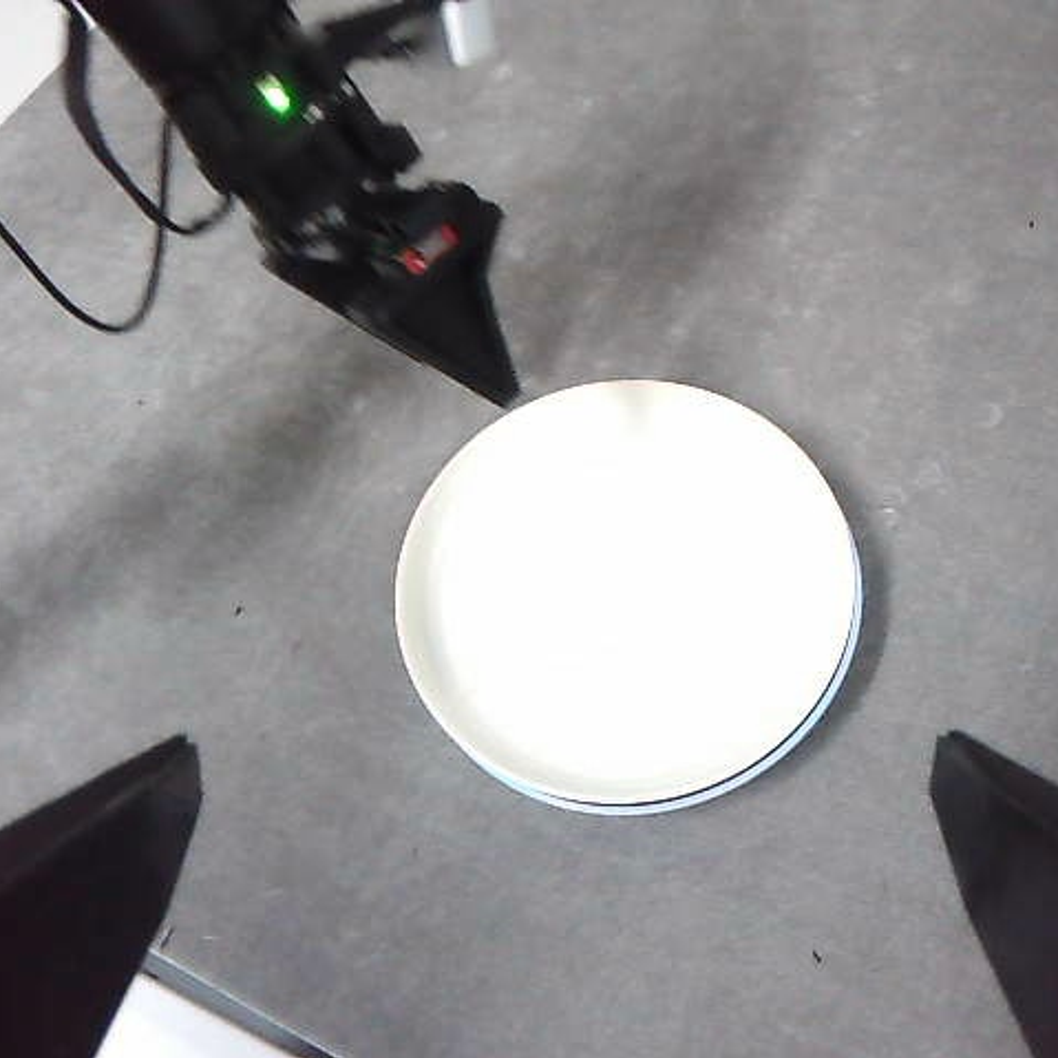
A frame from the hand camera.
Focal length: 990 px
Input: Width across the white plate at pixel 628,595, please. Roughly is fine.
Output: About 21 cm, judging by the image.
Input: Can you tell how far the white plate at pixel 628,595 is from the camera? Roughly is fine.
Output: 46 cm.
